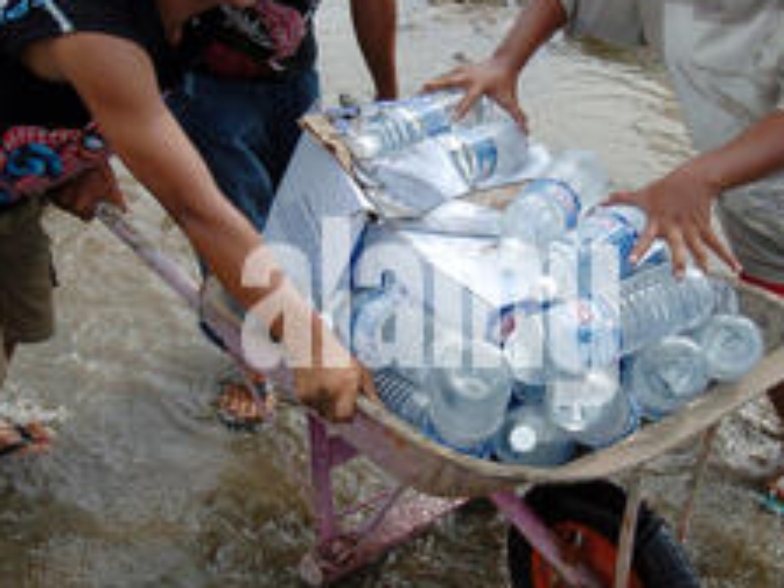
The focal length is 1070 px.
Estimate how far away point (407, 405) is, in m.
2.07
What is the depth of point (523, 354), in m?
1.94
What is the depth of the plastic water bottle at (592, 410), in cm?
190.5
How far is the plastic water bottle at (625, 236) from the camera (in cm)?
215.0
